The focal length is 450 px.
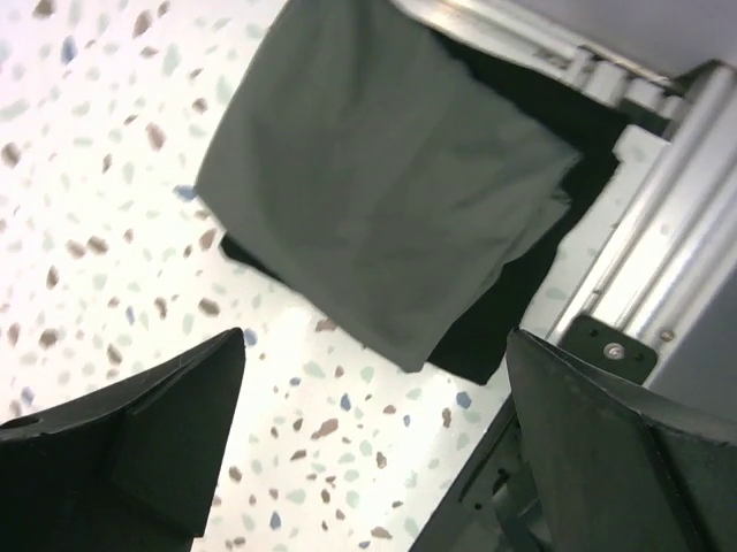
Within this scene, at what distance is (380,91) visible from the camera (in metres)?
0.31

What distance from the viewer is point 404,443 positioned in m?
0.40

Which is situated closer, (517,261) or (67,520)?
(67,520)

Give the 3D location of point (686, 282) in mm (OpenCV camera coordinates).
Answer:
(236, -1, 341)

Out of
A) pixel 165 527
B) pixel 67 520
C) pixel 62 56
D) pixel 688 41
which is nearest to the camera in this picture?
pixel 67 520

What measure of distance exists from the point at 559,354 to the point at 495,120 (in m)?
0.24

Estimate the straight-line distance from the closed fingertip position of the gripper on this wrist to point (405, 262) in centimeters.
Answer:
17.9

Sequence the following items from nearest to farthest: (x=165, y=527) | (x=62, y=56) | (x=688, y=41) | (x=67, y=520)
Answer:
(x=67, y=520), (x=165, y=527), (x=688, y=41), (x=62, y=56)

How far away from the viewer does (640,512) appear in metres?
0.07

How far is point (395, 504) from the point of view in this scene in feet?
1.37

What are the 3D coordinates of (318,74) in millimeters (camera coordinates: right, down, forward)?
(-40, -142, 306)

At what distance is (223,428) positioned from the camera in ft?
0.42

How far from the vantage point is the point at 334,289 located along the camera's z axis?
326mm

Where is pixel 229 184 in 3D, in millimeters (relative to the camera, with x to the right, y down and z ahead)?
(-107, -72, 327)

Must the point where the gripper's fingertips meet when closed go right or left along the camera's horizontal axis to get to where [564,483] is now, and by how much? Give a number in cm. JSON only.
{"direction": "right", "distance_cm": 4.4}

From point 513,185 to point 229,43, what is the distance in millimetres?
252

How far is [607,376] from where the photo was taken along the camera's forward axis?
0.10m

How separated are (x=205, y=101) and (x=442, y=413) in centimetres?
33.1

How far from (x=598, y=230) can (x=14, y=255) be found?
0.52 m

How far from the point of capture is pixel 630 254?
0.34 metres

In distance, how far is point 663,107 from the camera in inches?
13.51

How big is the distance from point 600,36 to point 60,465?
0.41 metres

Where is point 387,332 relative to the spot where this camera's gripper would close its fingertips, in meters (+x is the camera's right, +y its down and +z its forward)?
(0.008, 0.018, 0.181)

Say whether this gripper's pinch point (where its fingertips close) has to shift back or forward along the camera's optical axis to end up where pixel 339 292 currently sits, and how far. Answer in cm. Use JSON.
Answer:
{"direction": "forward", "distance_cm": 17.7}

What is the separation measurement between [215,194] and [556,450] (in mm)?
301

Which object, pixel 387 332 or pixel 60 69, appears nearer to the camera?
pixel 387 332

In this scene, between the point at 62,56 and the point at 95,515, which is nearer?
the point at 95,515
